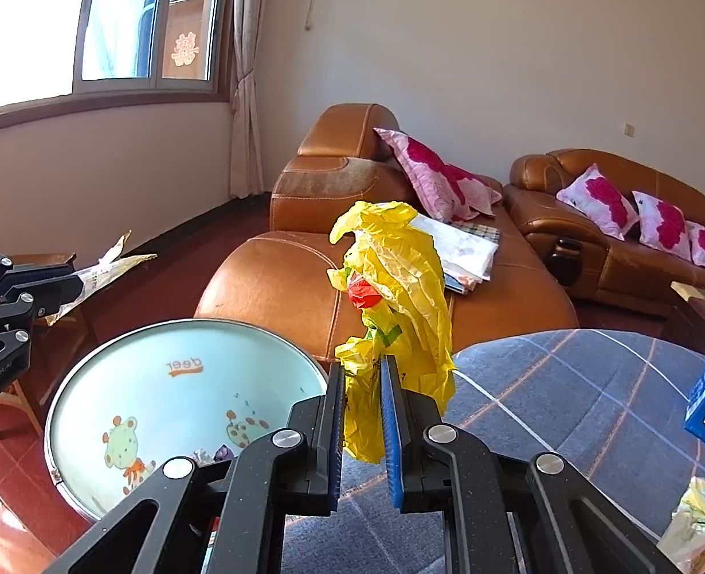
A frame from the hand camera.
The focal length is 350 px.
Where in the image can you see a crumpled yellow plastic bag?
x=401, y=271
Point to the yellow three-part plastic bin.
Not in the image
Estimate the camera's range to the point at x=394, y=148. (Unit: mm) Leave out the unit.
1352
